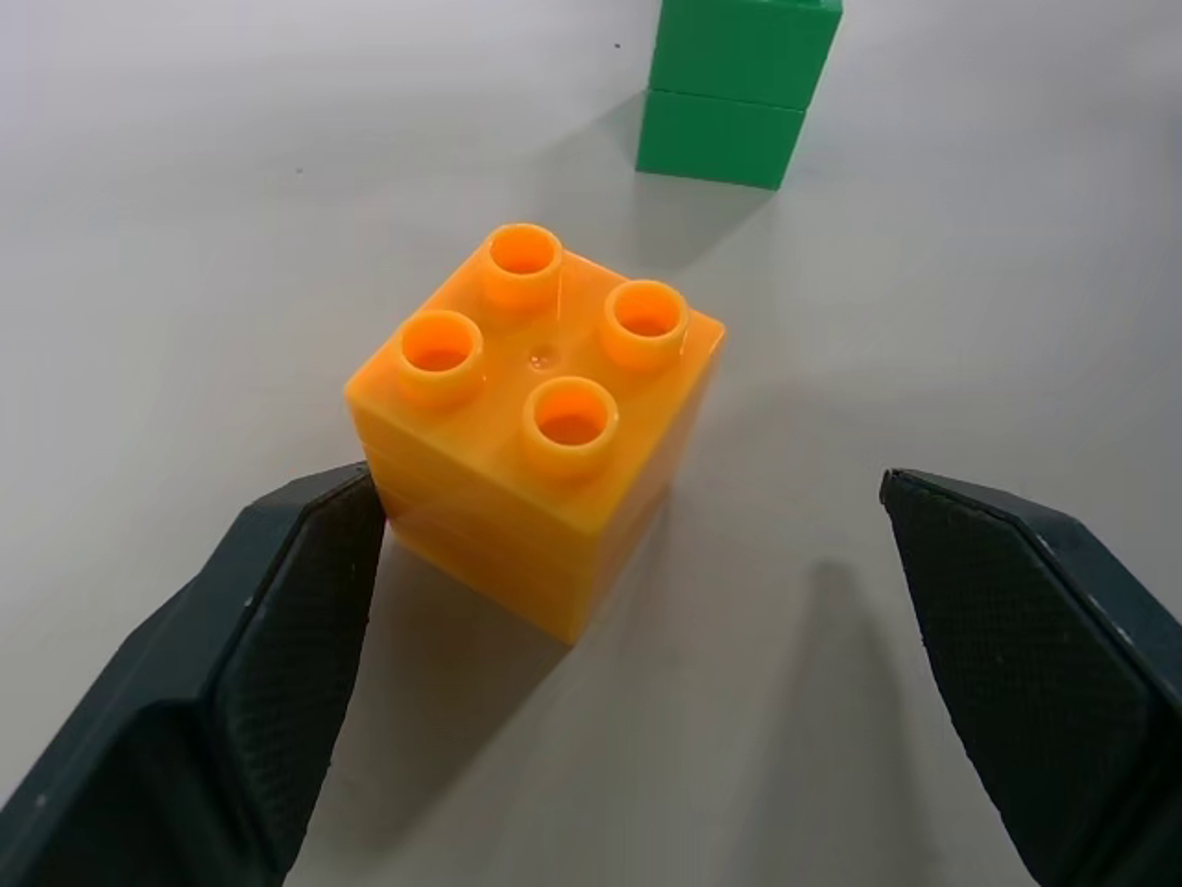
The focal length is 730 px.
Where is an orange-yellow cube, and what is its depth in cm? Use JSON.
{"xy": [523, 414], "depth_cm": 7.3}
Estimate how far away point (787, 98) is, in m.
0.14
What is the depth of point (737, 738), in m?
0.09
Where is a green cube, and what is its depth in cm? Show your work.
Position in the image: (695, 137)
Endpoints: (643, 129), (791, 150)
Apparent span = √((791 - 643)² + (150 - 129)²) = 149 px
Physical span ≈ 3.0 cm
Distance = focal length · physical span / apparent span = 730 · 3.0 / 149 = 14.7 cm
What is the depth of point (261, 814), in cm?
6.1
